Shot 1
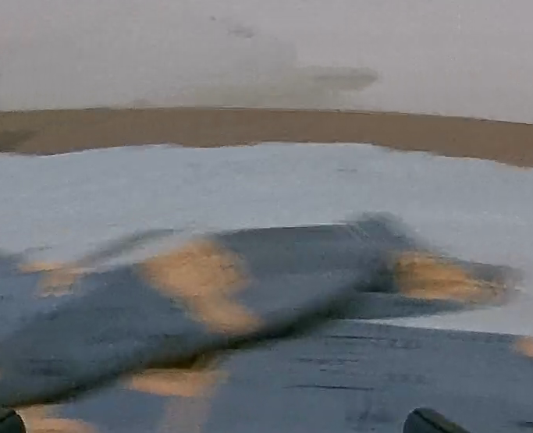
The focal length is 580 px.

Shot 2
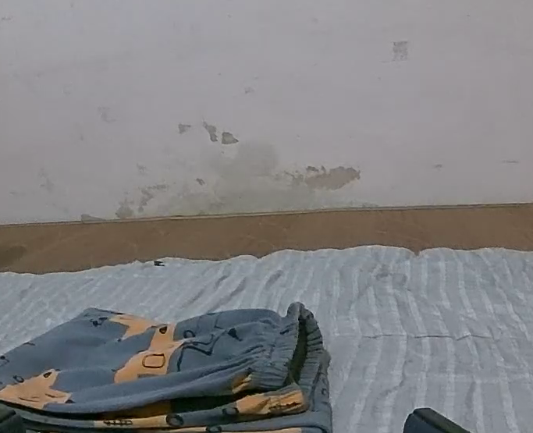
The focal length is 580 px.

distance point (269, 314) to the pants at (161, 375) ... 9.8 cm.
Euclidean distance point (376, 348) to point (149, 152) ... 129.6 cm.
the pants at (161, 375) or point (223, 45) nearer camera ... The pants at (161, 375).
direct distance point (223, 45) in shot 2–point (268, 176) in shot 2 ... 37.6 cm.
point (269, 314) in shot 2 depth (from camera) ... 42.2 cm.
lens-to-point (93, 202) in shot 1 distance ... 56.8 cm.
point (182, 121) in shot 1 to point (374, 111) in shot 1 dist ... 47.8 cm.
